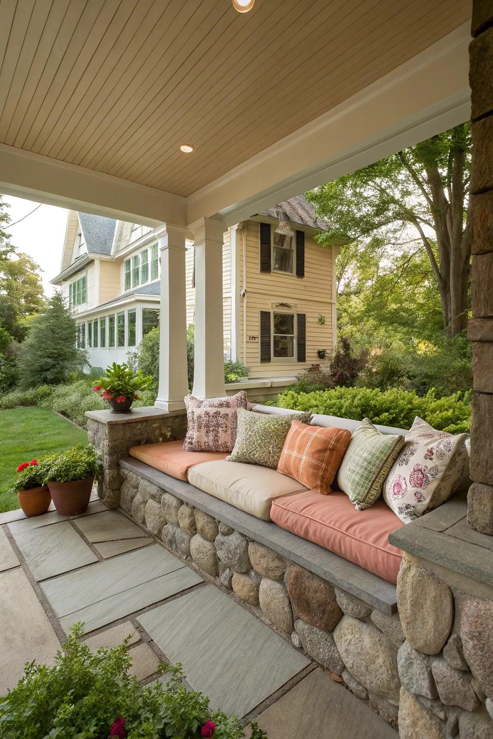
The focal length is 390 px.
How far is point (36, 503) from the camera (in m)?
3.25
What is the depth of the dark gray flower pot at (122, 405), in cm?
377.2
